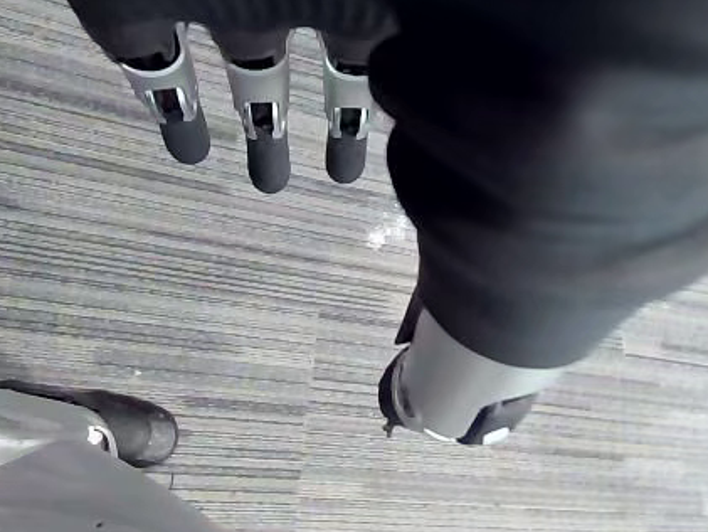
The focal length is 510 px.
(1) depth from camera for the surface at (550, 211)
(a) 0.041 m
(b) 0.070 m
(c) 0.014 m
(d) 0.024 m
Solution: b
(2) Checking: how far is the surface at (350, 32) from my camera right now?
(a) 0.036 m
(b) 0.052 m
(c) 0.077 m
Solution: c
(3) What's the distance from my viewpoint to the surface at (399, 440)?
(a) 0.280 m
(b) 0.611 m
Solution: b
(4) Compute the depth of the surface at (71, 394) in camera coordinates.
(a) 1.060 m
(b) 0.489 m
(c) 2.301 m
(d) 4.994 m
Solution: b
